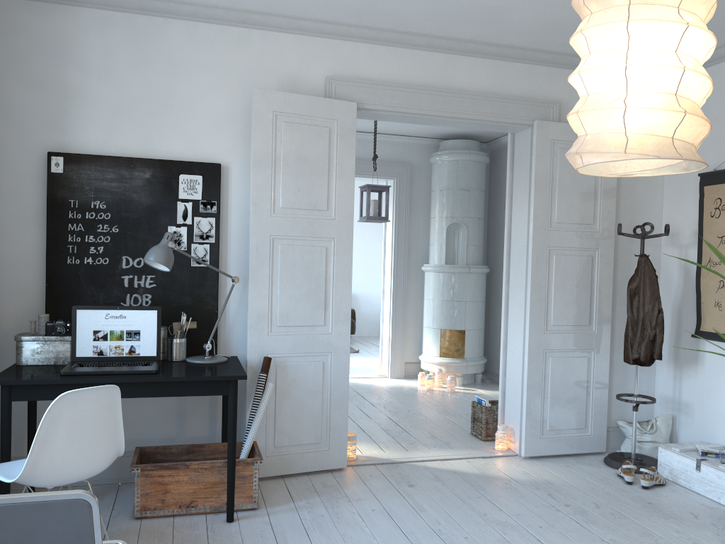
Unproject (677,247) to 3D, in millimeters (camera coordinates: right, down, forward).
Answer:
(2288, -261, 4553)

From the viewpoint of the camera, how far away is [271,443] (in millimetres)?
3827

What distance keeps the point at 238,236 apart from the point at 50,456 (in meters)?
1.79

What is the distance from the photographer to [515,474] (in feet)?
13.3

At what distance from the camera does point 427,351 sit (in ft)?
23.3

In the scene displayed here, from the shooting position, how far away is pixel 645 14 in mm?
1423

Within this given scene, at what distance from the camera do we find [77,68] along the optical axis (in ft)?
11.8

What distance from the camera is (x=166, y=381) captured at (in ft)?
9.97

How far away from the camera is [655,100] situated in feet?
4.70

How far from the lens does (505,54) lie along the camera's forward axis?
4.24 metres

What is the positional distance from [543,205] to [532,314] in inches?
29.8

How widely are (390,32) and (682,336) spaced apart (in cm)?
293

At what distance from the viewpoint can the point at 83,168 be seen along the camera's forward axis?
356 centimetres

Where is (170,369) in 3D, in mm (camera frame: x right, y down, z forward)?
(-995, 444, 3248)

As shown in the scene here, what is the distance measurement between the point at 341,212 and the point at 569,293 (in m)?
1.74

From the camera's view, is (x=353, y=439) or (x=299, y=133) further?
(x=353, y=439)

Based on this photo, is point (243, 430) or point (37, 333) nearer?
point (37, 333)

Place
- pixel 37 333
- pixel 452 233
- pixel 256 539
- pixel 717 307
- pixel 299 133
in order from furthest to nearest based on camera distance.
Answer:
pixel 452 233 → pixel 717 307 → pixel 299 133 → pixel 37 333 → pixel 256 539

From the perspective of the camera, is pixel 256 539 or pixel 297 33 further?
pixel 297 33

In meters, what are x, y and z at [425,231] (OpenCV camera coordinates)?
(0.75, -0.61, 7.43)

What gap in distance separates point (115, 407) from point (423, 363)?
16.1 ft

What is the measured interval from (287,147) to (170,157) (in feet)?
2.30

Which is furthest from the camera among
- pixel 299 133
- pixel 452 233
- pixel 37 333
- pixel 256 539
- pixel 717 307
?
pixel 452 233
